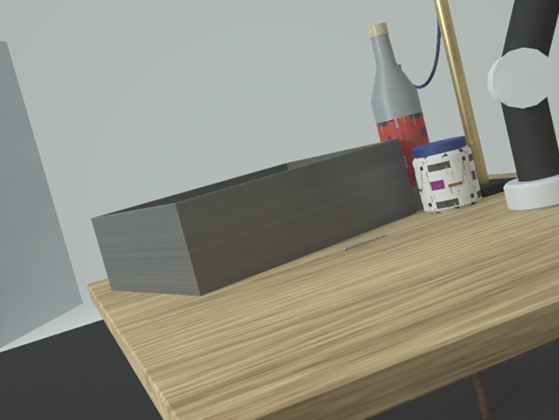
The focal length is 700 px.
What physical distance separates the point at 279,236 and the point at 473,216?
0.259 meters

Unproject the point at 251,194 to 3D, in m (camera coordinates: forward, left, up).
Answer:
(0.924, 0.037, 0.020)

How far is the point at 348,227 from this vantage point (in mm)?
1015

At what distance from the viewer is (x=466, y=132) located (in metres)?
1.107

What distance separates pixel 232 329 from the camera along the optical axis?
0.661 metres

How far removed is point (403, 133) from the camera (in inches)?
43.32

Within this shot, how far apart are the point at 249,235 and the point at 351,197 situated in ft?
0.606

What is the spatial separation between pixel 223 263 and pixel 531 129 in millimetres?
415

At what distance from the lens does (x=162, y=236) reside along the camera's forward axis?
0.912 m

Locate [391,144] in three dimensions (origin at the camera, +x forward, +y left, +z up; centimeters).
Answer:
(107.5, -17.1, 10.1)

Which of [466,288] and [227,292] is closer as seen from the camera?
[466,288]

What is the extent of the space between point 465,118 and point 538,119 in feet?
0.828

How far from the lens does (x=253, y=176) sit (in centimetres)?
128.0

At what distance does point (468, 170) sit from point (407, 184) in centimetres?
10.6

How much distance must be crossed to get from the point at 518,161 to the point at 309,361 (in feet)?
1.613

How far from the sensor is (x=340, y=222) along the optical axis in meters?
1.007

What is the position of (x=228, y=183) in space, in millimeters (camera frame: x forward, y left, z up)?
(1249, 91, 46)

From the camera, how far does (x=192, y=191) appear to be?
1206 mm

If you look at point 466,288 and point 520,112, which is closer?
point 466,288

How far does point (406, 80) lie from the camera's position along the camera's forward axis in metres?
1.108
